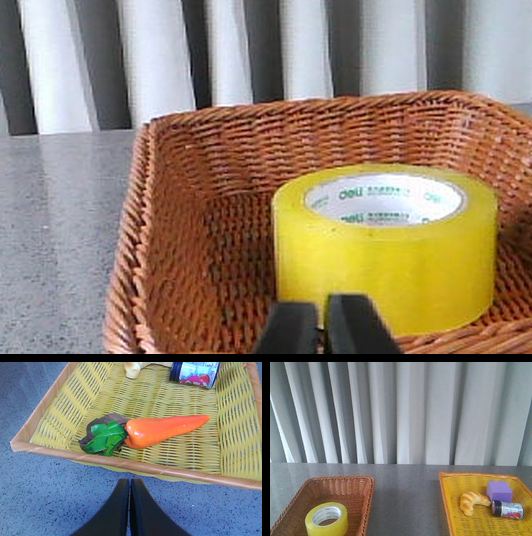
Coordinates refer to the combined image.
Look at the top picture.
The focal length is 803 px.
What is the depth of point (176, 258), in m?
0.384
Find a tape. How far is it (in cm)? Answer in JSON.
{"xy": [381, 248], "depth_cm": 35.0}
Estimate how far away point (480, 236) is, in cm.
36.7
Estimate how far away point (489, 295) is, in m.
0.388
